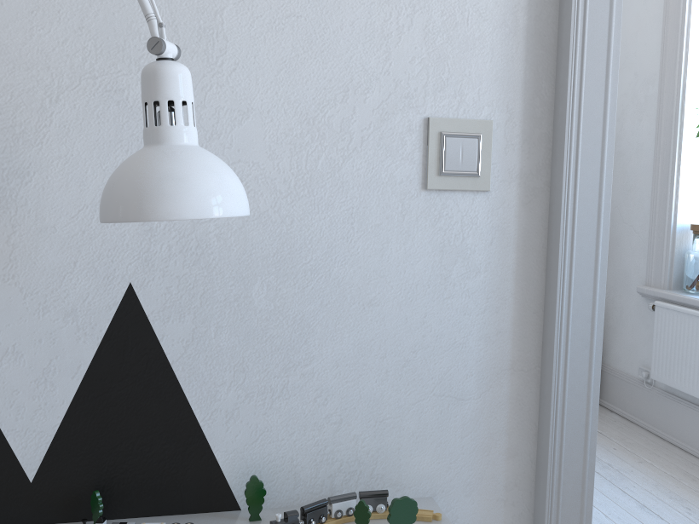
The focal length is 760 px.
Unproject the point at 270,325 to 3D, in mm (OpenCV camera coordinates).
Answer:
(-139, 113, 1335)

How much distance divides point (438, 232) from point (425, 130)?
0.60 ft

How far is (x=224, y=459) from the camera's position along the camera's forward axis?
134cm

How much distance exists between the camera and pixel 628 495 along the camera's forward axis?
3010 millimetres

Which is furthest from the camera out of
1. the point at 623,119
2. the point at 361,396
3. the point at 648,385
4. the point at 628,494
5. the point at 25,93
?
the point at 623,119

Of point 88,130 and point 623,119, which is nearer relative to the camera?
point 88,130

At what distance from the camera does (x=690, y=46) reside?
143 inches

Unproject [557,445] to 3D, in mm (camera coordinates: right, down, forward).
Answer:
(394, 348, 1416)

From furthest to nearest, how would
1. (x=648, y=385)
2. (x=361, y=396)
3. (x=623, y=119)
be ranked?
(x=623, y=119), (x=648, y=385), (x=361, y=396)

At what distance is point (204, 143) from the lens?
4.21 feet

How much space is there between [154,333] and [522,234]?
2.26ft

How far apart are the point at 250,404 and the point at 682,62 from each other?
125 inches

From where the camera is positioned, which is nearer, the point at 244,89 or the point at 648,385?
the point at 244,89

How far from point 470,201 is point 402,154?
16 cm

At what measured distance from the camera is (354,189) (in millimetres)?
1341

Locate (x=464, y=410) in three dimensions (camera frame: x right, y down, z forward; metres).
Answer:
(0.22, 0.28, 1.42)

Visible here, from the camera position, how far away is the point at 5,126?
122 centimetres

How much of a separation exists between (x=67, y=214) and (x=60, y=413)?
1.10ft

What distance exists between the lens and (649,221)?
3.88 metres

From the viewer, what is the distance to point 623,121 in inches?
164

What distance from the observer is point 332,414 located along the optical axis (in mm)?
1373

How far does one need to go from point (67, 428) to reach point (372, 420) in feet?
1.73

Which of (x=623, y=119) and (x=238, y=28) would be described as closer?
(x=238, y=28)
